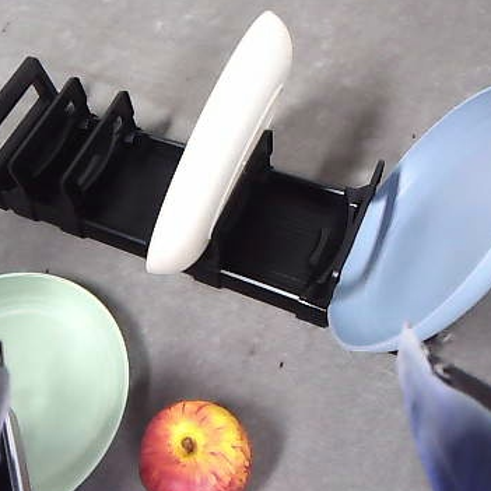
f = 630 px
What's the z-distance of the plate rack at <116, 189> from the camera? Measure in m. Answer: It's about 0.570 metres away.
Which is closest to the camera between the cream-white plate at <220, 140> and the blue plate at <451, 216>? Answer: That would be the cream-white plate.
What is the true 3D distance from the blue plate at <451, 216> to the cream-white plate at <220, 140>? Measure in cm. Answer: 17.1 centimetres or so.
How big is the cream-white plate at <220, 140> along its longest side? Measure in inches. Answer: It comes to about 7.1 inches.
